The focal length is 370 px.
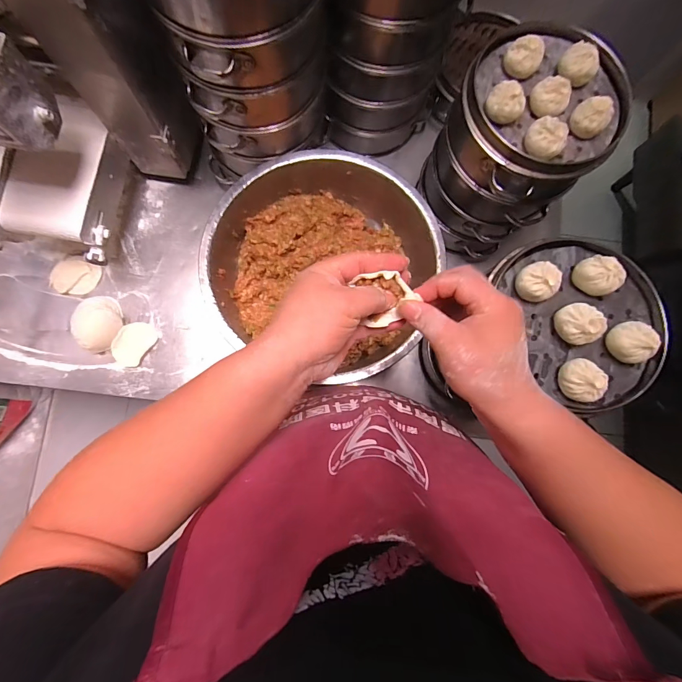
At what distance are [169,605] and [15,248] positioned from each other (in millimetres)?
712

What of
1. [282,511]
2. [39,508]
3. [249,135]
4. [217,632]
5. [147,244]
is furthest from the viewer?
[147,244]

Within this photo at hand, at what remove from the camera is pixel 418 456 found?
0.969 ft

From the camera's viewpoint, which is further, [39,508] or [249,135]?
[249,135]

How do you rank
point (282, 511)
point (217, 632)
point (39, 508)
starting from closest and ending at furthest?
point (217, 632) < point (282, 511) < point (39, 508)

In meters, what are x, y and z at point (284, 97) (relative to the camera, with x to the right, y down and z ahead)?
(-0.075, -0.320, 0.478)

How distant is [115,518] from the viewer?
0.256m

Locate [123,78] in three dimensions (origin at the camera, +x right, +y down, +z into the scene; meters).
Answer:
(-0.269, -0.324, 0.443)

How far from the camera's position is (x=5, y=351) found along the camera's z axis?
1.950 feet

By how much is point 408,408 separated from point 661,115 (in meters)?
2.265

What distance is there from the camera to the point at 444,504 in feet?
0.813

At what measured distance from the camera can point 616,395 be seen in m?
0.398

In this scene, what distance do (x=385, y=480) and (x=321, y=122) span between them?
56.7 centimetres

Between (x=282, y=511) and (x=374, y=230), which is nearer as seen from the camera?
(x=282, y=511)

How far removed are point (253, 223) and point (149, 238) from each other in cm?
20.5

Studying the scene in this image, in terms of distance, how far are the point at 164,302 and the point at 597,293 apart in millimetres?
624

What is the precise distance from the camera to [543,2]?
727mm

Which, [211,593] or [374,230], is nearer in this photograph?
[211,593]

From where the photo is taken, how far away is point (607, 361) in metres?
0.404

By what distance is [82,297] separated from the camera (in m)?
0.618

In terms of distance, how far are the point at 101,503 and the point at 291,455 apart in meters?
0.139

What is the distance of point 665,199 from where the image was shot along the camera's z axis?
4.626 ft

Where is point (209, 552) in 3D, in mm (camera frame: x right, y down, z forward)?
(-73, 116, 198)
